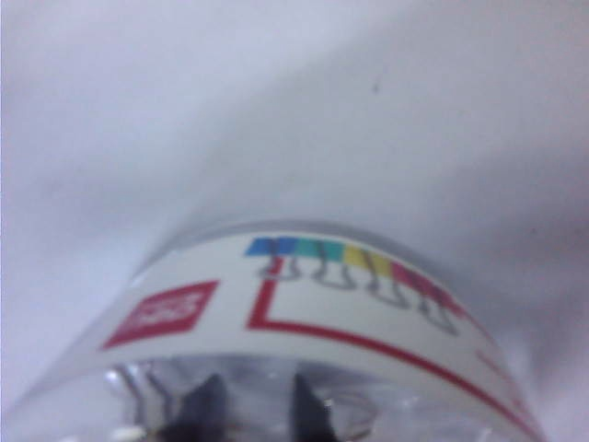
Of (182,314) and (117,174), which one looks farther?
(117,174)

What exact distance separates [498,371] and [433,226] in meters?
0.030

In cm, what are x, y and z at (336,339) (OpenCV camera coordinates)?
(0.5, 1.8, 6.2)

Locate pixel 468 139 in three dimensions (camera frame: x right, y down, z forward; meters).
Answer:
(0.033, -0.016, 0.081)

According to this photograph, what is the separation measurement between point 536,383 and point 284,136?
83mm

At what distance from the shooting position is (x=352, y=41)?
3.03 inches

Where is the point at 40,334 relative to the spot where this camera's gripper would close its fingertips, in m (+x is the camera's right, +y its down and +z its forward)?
(-0.057, -0.008, 0.011)

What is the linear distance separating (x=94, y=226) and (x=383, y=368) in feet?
0.230

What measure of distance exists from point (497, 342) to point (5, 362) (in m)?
0.125

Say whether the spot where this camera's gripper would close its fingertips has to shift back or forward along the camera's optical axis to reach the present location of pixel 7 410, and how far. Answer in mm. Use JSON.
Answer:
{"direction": "forward", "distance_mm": 21}

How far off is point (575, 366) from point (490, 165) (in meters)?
0.054

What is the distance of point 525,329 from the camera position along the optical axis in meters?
0.095

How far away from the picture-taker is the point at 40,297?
103mm

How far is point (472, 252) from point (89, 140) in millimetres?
84

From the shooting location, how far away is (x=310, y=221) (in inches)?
3.54

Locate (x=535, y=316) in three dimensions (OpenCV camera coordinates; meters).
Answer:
(0.053, 0.022, 0.094)

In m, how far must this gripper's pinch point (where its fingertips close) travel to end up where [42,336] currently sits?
0.058

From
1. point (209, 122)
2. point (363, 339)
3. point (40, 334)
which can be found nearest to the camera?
point (363, 339)

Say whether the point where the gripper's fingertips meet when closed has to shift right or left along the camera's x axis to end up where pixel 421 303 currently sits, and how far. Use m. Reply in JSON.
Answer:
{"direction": "right", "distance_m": 0.031}

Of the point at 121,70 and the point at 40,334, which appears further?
the point at 40,334

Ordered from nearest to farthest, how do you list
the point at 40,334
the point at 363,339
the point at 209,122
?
1. the point at 363,339
2. the point at 209,122
3. the point at 40,334

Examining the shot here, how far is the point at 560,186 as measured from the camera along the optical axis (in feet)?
0.273

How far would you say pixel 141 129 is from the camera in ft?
0.282

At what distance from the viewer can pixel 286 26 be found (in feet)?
0.252

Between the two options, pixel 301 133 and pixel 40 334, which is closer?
pixel 301 133

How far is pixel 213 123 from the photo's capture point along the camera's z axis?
0.084 meters

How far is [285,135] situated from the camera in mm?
84
